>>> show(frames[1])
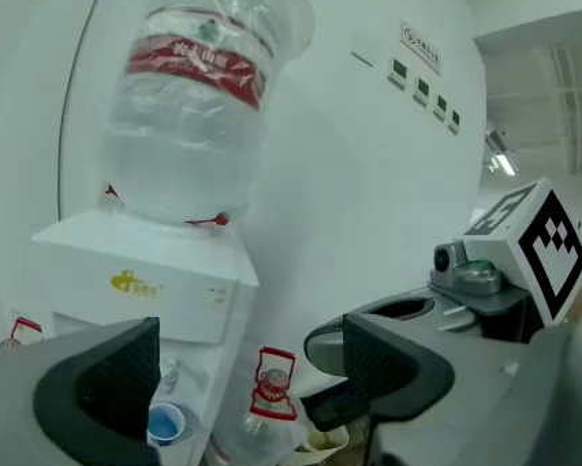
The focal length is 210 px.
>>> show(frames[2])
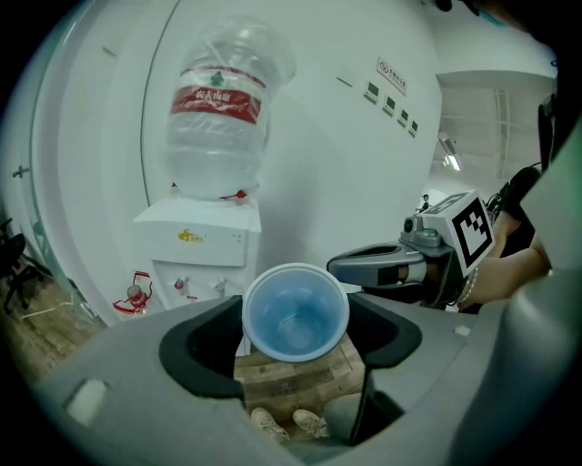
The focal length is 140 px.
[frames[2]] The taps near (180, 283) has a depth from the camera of 27.7 centimetres.
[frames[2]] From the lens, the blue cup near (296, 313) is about 11.2 centimetres away.
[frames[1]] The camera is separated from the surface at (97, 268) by 16.6 centimetres.
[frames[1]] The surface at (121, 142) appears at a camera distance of 18.1 centimetres.
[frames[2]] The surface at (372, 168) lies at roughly 61.8 centimetres from the camera.
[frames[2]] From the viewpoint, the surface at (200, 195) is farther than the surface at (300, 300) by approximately 17.5 centimetres.
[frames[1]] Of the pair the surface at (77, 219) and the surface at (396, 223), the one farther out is the surface at (396, 223).
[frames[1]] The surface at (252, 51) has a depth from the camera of 20.8 centimetres.
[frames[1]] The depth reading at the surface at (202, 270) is 22.0 centimetres.
